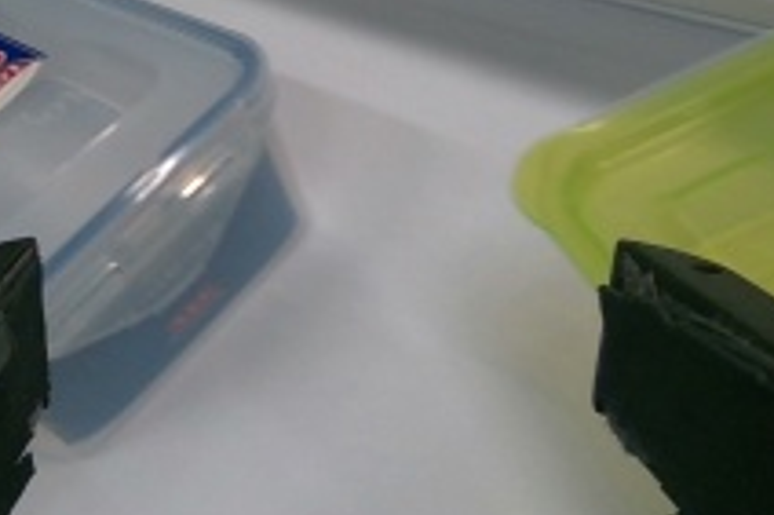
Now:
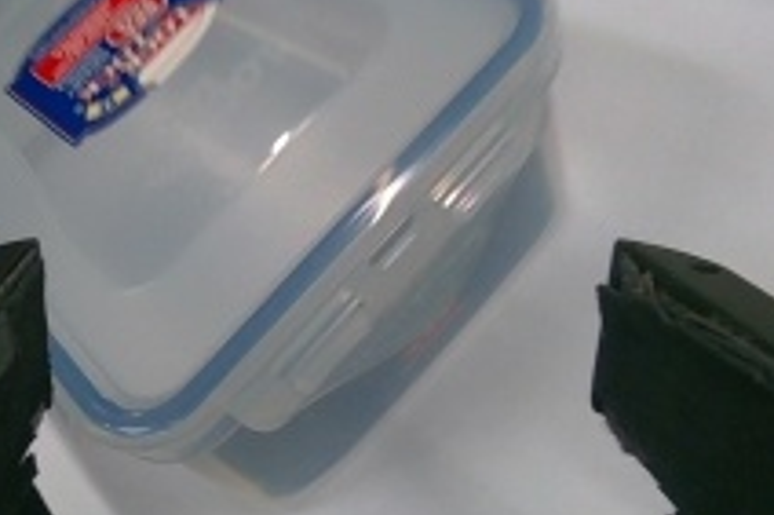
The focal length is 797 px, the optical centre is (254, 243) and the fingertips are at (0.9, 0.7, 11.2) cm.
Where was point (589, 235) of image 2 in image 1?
[328, 245]
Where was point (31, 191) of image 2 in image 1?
out of view
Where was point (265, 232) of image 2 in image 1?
[58, 222]
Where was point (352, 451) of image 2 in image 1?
[132, 407]
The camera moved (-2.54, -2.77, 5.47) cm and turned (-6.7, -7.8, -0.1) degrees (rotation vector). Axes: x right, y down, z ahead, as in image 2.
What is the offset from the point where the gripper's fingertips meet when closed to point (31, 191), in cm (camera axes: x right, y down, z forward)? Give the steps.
In image 1: out of view, so can't triangulate
Estimated depth ~ 18.7 cm
Right of the camera = (x - centre x) * depth / focal length = (31 - 254) * 18.7 / 797 = -5.2 cm
Down from the camera = (y - centre y) * depth / focal length = (191 - 243) * 18.7 / 797 = -1.2 cm
Offset = (right, down, depth) - fingertips = (-5.2, -1.2, 18.7) - (0.9, 0.7, 11.2) = (-6.1, -1.9, 7.5) cm
Would the fingertips close on that exact spot? no
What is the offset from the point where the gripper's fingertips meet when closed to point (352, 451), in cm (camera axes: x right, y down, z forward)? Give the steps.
In image 1: (132, 407)
Lens distortion: small
Corrected for the turn = (132, 407) rotated by (6.7, 7.8, 0.1) degrees = (242, 310)
Disparity in y = 310 - 451 = -141 px
Pixels from centre = 310 - 243 = 67 px
Depth = (focal length * move down - pixels from centre * move ahead) / disparity = (797 * (-2.77) - 67 * 5.47) / (-141) = (-2207.69 - 366.49) / (-141) = -2574.18 / (-141) = 18.3 cm
Right of the camera = (x - centre x) * depth / focal length = (352 - 254) * 18.3 / 797 = 2.3 cm
Down from the camera = (y - centre y) * depth / focal length = (451 - 243) * 18.3 / 797 = 4.8 cm
Offset = (right, down, depth) - fingertips = (2.3, 4.8, 18.3) - (0.9, 0.7, 11.2) = (1.4, 4.1, 7.1) cm
Would the fingertips close on that exact spot? no
